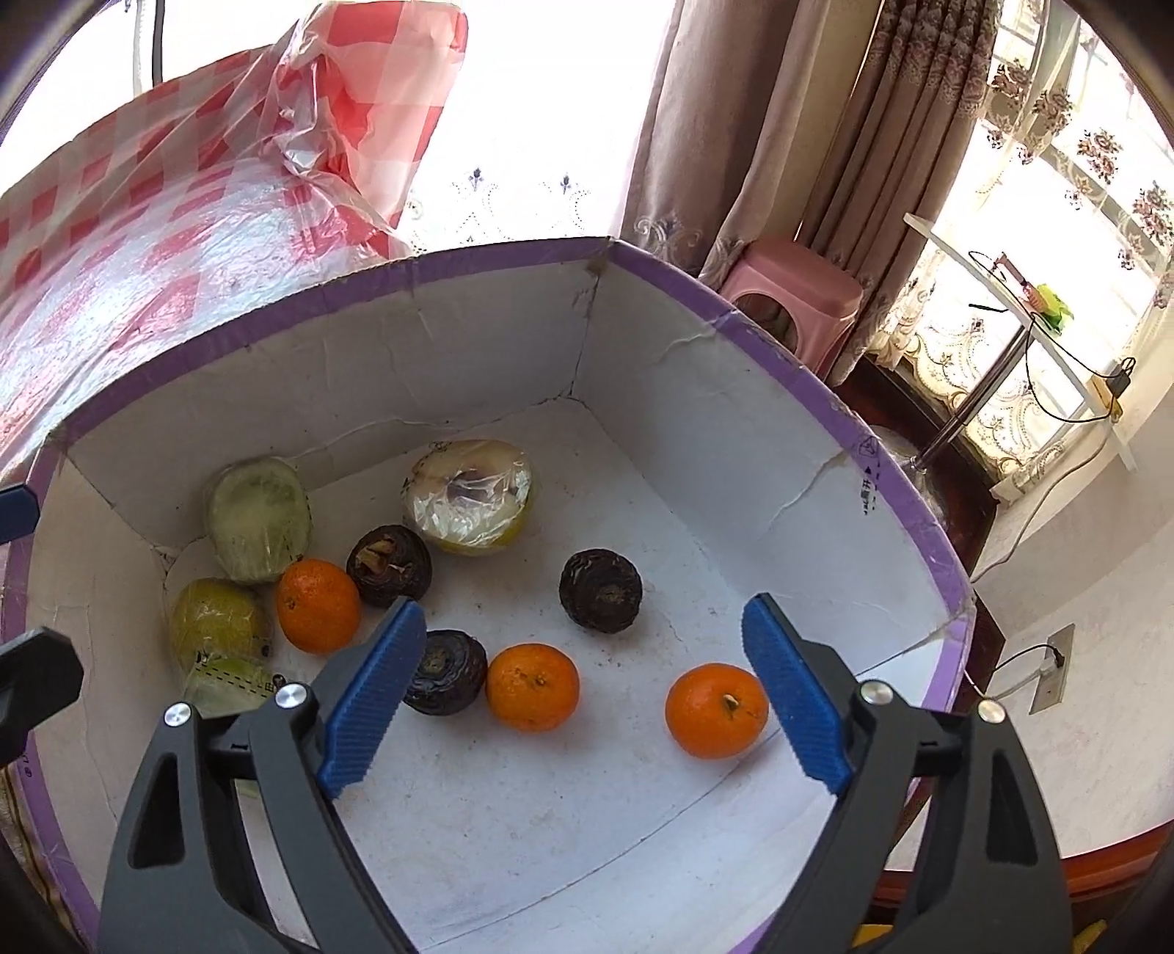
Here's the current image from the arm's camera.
**Question:** If this photo were printed on thin paper and held up to a light, would the dark fruit at (601, 588) look to the left or right of the pink stool at (817, 293) when seen from the back?
**Answer:** right

**Question:** Pulled directly away from the camera, would the dark fruit at (601, 588) lead the way ahead of the pink stool at (817, 293)?
**Answer:** no

**Question:** Would someone who claims the red-and-white checked plastic cloth at (258, 177) lies left of the image centre be mistaken?
**Answer:** no

**Question:** Starting at the pink stool at (817, 293) in the picture, which horizontal direction leads toward the dark fruit at (601, 588), right or left?
**Answer:** left

**Question:** Relative to the red-and-white checked plastic cloth at (258, 177), is steering to the right a move toward or away from it?
**Answer:** away from

